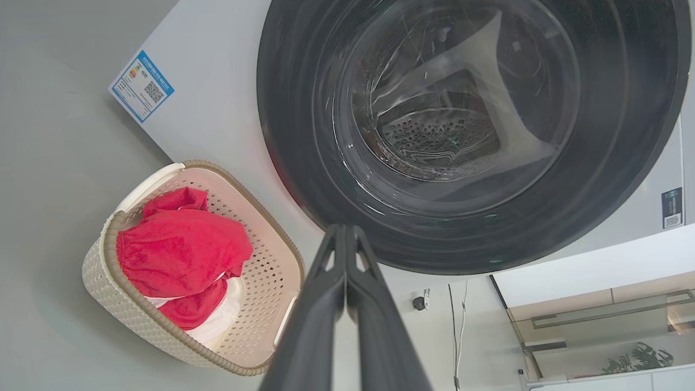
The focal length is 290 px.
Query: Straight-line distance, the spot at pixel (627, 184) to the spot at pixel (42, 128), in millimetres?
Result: About 696 mm apart.
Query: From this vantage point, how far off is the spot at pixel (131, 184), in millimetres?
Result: 433 mm.
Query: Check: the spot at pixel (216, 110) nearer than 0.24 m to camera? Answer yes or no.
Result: no
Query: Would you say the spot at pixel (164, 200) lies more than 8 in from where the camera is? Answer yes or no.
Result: yes
